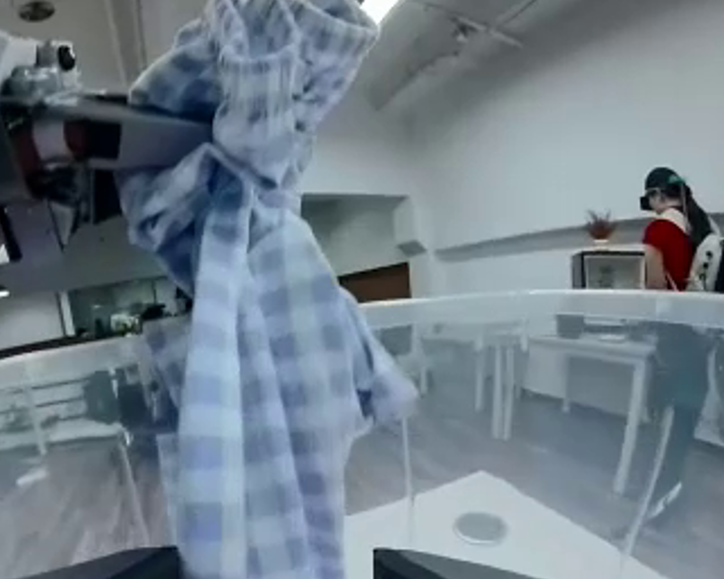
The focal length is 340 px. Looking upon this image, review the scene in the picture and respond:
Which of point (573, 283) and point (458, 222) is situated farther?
point (458, 222)

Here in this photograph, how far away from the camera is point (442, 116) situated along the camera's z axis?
11.901ft

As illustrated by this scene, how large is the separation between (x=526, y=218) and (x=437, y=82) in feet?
5.225

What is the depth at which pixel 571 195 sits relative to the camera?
261.9 centimetres

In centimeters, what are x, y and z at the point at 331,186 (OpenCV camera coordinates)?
(-28.9, -106.6, 360.5)

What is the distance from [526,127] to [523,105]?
7.44 inches

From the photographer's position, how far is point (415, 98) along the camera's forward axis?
145.60 inches

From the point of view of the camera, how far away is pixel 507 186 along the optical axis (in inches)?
122.69

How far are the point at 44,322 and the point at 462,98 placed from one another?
314.44 inches

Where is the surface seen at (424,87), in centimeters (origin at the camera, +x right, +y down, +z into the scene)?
(67.6, -203.9, 346.1)

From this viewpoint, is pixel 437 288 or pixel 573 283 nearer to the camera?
pixel 573 283

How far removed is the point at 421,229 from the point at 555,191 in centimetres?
159.0

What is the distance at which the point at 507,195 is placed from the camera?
3134 mm

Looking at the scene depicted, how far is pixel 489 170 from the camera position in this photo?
325.1 centimetres

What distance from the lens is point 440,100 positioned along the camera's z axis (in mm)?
3590

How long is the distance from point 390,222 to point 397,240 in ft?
1.716

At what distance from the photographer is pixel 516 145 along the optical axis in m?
2.965

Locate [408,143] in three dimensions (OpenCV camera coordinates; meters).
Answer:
(0.563, -1.684, 4.076)

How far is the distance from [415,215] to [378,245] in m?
1.068

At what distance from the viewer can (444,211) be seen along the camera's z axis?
12.631ft
